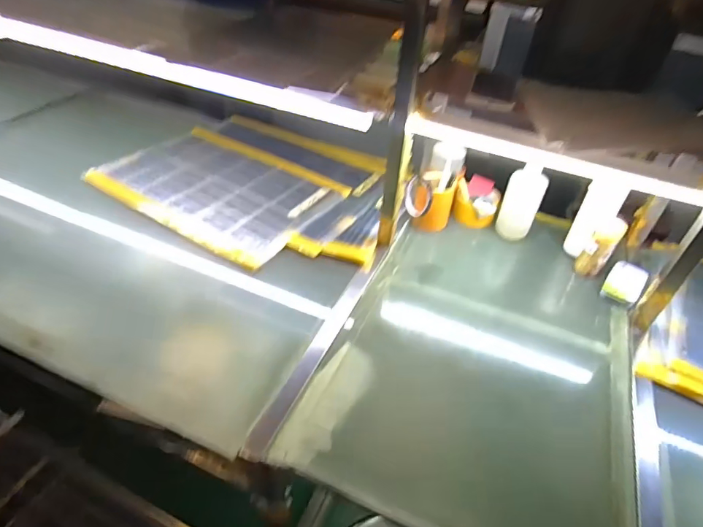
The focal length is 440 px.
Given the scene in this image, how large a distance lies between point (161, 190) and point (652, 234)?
3.531 feet

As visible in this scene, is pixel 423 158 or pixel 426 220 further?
pixel 423 158

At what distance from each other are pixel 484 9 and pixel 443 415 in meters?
1.330

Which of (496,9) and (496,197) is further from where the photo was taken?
(496,9)

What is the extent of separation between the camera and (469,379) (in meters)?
0.719

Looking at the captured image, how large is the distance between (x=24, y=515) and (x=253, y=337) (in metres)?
0.473

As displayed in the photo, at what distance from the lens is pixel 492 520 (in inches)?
24.20

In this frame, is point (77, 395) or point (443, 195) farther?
point (443, 195)

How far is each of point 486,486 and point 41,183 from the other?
1.431 meters

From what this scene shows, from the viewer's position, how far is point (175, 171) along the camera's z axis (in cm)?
109.2

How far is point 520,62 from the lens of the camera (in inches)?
56.33

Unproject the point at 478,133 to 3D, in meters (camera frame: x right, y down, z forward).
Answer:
(0.268, -0.274, 0.915)

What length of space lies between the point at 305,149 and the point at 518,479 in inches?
35.09

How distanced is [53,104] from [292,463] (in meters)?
1.261

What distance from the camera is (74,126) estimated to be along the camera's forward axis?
1337 millimetres

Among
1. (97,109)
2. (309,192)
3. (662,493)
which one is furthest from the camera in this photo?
(97,109)

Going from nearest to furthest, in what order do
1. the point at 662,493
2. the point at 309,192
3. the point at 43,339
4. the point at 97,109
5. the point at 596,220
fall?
the point at 662,493 < the point at 43,339 < the point at 596,220 < the point at 309,192 < the point at 97,109

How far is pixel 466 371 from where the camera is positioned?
2.374 feet

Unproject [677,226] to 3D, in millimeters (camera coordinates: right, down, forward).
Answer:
(653, -74, 854)

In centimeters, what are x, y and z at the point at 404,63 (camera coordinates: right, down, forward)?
(8.1, -30.0, 65.8)

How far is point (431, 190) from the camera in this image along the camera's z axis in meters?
0.900

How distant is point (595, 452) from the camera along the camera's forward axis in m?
0.610

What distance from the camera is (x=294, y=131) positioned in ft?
3.785
